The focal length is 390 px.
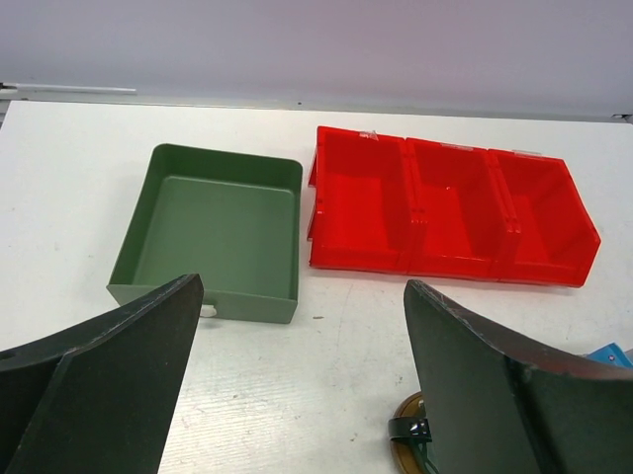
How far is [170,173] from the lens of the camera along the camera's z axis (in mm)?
512

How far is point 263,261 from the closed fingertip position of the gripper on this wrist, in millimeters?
329

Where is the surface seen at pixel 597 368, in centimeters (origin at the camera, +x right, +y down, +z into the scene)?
(4.8, 2.2, 6.5)

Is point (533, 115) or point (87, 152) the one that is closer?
point (87, 152)

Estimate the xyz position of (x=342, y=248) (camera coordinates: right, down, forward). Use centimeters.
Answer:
(3.3, 0.8, 45.1)

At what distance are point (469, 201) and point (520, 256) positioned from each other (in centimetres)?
10.4

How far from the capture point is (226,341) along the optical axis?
16.49 inches

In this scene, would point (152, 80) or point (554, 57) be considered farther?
point (554, 57)

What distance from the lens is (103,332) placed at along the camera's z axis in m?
0.09

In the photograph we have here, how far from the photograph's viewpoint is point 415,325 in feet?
0.43

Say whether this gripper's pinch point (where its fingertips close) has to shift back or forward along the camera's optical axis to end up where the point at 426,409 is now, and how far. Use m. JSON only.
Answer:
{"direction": "back", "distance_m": 0.031}

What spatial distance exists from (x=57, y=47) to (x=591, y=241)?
76.4 cm

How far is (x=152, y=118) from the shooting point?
0.57m

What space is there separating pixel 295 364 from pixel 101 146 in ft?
1.29

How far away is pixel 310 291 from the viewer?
46.6cm

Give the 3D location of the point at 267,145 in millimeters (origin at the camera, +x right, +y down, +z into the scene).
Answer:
(-70, -143, 579)

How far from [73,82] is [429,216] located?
57.4 centimetres

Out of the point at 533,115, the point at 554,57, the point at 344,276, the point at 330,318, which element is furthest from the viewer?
the point at 533,115

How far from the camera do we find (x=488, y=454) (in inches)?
3.03

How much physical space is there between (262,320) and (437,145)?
323 millimetres

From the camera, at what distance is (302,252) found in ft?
1.62

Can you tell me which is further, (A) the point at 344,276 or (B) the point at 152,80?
(B) the point at 152,80

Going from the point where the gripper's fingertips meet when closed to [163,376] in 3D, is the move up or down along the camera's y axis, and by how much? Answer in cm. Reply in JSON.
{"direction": "down", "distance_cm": 2.3}

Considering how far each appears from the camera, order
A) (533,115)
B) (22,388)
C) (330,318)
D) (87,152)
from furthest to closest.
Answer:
(533,115), (87,152), (330,318), (22,388)

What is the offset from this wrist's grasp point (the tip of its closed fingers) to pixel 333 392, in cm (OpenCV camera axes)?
(2.5, 14.2, 26.0)

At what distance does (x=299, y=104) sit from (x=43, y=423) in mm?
659

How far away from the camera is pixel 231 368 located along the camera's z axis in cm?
40.4
